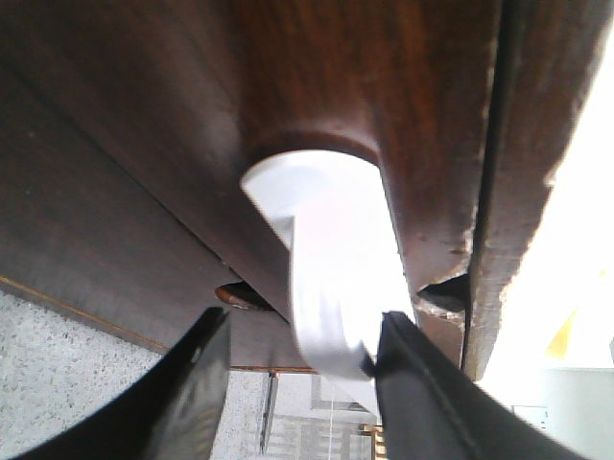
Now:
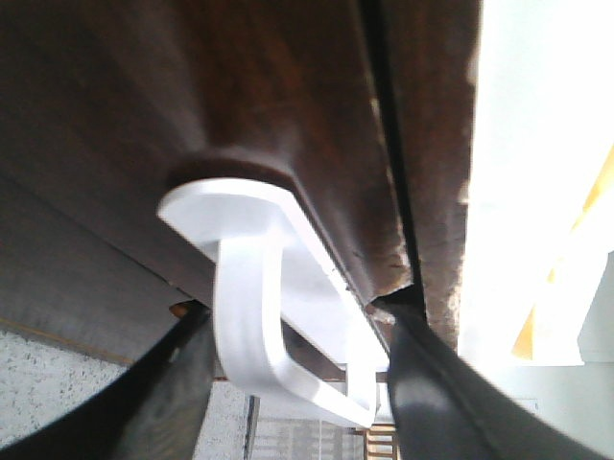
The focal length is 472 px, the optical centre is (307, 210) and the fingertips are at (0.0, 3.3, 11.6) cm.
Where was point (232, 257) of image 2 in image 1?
[302, 235]
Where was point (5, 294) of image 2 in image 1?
[48, 266]
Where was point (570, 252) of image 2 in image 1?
out of view
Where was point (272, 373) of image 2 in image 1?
[346, 349]
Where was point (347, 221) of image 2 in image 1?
[422, 203]
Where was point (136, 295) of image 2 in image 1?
[186, 275]
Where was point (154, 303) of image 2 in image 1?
[202, 283]
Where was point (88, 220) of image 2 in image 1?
[162, 192]
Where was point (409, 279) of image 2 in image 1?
[465, 267]
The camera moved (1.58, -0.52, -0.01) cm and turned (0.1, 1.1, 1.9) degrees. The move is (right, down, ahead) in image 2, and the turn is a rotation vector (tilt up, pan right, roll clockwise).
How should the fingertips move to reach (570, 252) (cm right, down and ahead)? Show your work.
In image 1: out of view, so can't triangulate
Depth by eye: about 16.0 cm
Right of the camera = (x - centre x) * depth / focal length = (570 - 307) * 16.0 / 472 = 8.9 cm
Down from the camera = (y - centre y) * depth / focal length = (252 - 210) * 16.0 / 472 = 1.4 cm
From the fingertips = (right, down, depth) - fingertips = (8.9, 1.4, 16.0) - (0.0, 3.3, 11.6) = (8.9, -1.9, 4.4) cm
Would closing now pinch that exact spot? no
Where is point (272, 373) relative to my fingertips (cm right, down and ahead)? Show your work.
In image 1: (346, 349)
Lens distortion: small
Without the rotation = (346, 349) rotated by (-0.1, -1.1, -1.9) degrees = (342, 348)
Shift in x = 342 - 272 = 70 px
Pixels from centre = 342 - 307 = 35 px
Depth = (focal length * move right - pixels from centre * move ahead) / shift = (472 * 1.58 - 35 * (-0.01)) / 70 = (745.76 - (-0.35)) / 70 = 746.11 / 70 = 10.7 cm
Right of the camera = (x - centre x) * depth / focal length = (272 - 307) * 10.7 / 472 = -0.8 cm
Down from the camera = (y - centre y) * depth / focal length = (373 - 210) * 10.7 / 472 = 3.7 cm
From the fingertips = (right, down, depth) - fingertips = (-0.8, 3.7, 10.7) - (0.0, 3.3, 11.6) = (-0.8, 0.4, -0.9) cm
Would closing now pinch that exact spot? yes
